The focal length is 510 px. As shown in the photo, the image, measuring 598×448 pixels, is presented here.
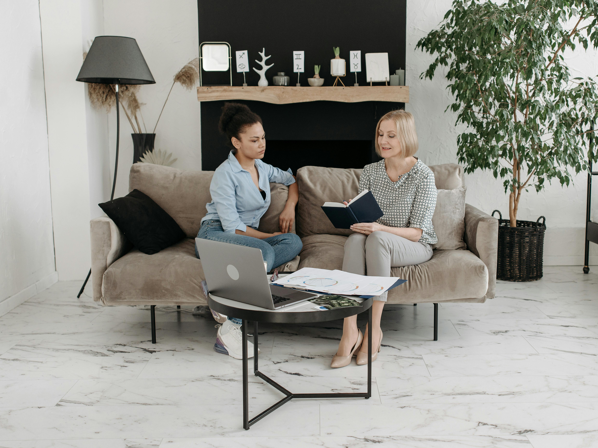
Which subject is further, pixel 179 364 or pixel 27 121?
pixel 27 121

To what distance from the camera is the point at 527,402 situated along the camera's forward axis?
1766mm

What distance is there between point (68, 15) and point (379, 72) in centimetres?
213

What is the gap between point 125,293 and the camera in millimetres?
2281

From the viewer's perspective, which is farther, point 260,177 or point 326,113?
point 326,113

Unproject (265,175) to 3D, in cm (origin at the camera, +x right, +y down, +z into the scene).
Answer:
(-17, -25, 266)

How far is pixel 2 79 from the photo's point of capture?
2841 millimetres

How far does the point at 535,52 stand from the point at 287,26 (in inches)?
67.8

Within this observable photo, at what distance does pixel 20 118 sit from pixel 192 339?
5.74ft

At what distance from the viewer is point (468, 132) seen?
4022 mm

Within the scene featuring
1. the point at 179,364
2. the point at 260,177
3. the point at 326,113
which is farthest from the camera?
the point at 326,113

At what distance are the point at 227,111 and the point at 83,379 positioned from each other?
1351mm

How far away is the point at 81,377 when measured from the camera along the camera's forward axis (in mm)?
2002

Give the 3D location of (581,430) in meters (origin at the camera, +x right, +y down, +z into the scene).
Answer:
(0.87, 0.64, 1.58)

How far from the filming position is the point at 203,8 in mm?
3731

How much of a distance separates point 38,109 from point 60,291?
1168 millimetres

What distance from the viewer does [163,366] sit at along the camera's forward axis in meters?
2.11

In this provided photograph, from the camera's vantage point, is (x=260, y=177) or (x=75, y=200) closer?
(x=260, y=177)

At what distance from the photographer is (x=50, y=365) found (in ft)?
6.97

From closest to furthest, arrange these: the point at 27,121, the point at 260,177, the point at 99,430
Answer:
the point at 99,430 < the point at 260,177 < the point at 27,121

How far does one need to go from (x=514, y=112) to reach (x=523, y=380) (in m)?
1.98

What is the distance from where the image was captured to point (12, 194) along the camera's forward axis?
2.95m

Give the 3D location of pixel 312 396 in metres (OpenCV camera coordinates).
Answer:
(0.05, 0.60, 1.78)
